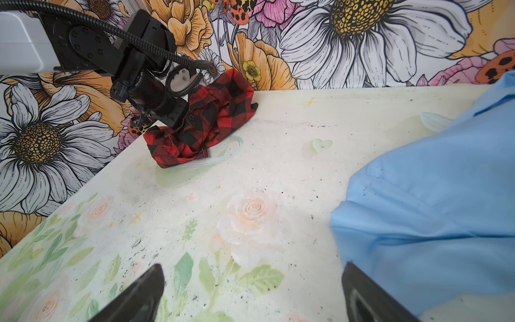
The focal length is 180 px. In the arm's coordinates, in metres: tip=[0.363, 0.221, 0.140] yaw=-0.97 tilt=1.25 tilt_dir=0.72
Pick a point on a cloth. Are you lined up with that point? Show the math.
Cloth: pixel (220, 111)
Going straight down, the gripper lands at: (294, 312)
Error right in the image ≈ -0.106 m
Error up in the image ≈ 0.357 m
Image right, in the arm's axes = (cos(yaw), sin(yaw)) = (cos(-0.97), sin(-0.97)) = (0.565, -0.825)
Image up, in the arm's axes = (-sin(yaw), cos(yaw)) = (0.825, 0.565)
Move = error right · image right + error up · image up = -0.106 · (0.565, -0.825) + 0.357 · (0.825, 0.565) = (0.235, 0.289) m
New position = tip + move = (0.363, 0.221) + (0.235, 0.289) = (0.598, 0.510) m
Length of the move = √(0.235² + 0.289²) = 0.372 m
Lined up (within 0.02 m)? 0.372 ≥ 0.02, so no
